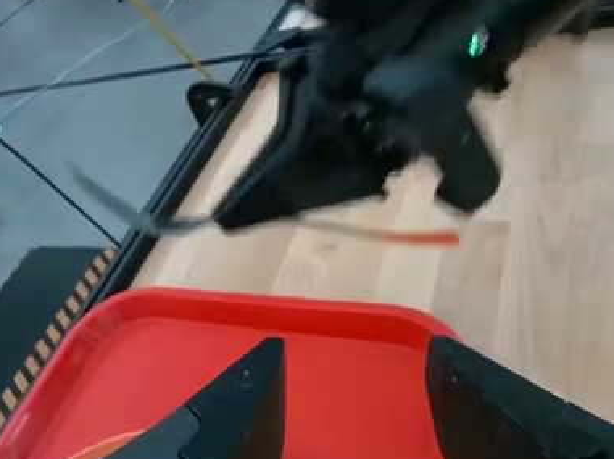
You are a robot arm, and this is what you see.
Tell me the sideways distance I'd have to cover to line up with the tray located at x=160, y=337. Left 14.7 cm.
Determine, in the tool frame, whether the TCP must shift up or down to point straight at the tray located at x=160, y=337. Down.
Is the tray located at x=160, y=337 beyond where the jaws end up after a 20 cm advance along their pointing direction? Yes.
